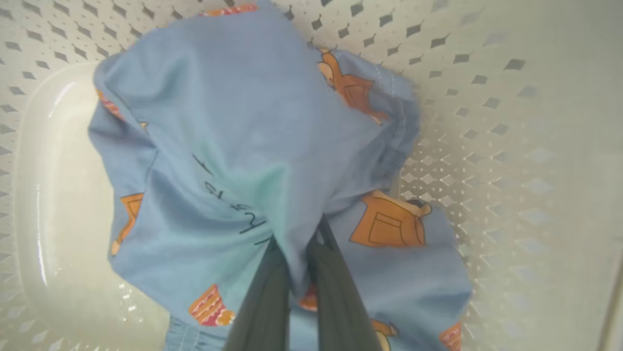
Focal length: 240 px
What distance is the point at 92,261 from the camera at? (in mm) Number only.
151
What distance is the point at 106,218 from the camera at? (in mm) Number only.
151
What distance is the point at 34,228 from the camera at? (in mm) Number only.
143
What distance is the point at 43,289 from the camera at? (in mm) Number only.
144
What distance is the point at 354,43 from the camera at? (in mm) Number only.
105
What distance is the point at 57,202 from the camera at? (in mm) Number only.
148
